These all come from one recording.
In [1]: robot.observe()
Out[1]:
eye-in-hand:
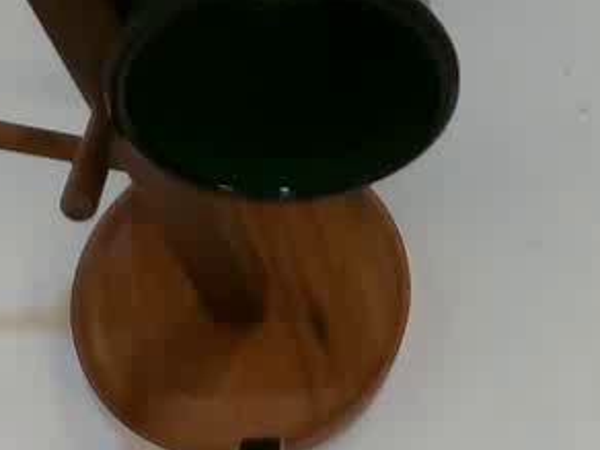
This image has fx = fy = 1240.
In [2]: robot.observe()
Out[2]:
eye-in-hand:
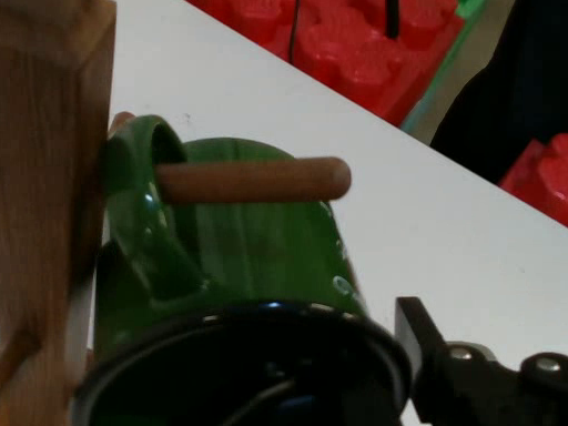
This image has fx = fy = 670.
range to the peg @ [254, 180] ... 5.5 inches
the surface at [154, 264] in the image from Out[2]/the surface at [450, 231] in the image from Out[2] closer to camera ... The surface at [154, 264] in the image from Out[2]
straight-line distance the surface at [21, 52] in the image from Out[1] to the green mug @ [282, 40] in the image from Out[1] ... 13.3 inches
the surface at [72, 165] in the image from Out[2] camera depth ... 5.5 inches
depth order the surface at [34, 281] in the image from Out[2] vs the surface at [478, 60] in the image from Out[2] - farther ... The surface at [478, 60] in the image from Out[2]
